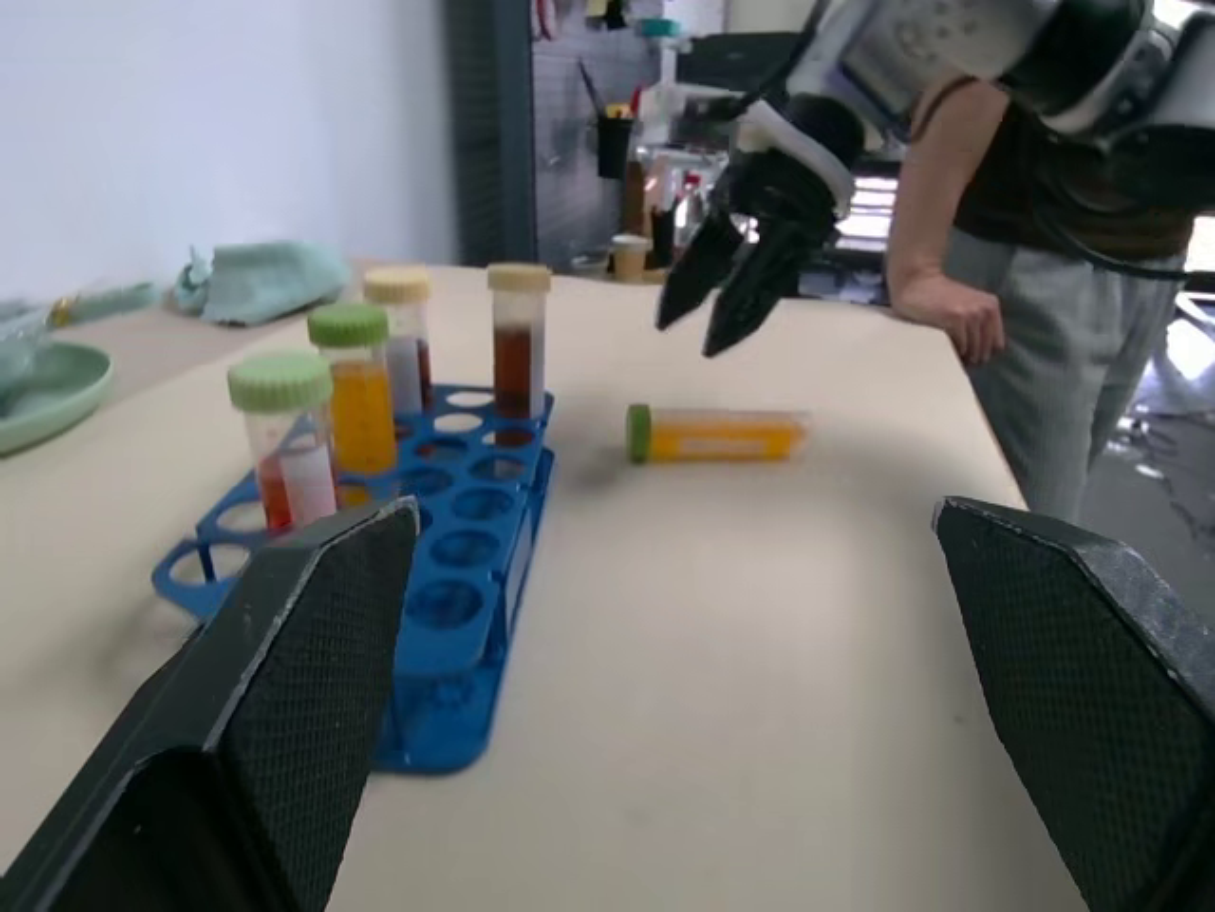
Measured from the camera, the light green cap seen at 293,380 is 256 millimetres away.
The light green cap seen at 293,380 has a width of 32 millimetres.
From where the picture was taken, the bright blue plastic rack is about 348 millimetres away.
